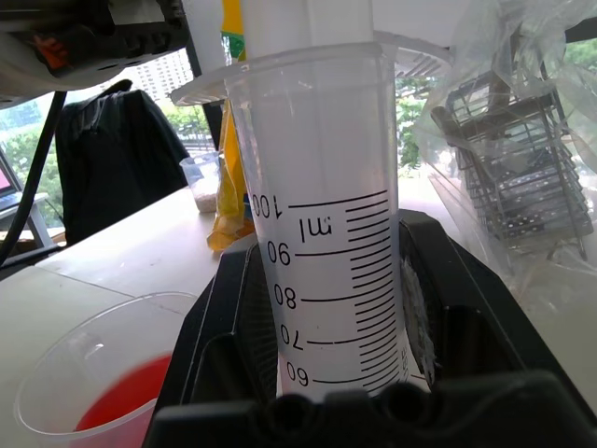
The syringe at (321, 214) sits 7.6 cm from the camera.
Measured from the camera, the surface at (393, 186) is 8.0 cm away.
Looking through the camera, the surface at (344, 27) is about 7.0 cm away.
The camera is separated from the surface at (279, 214) by 7.8 cm.
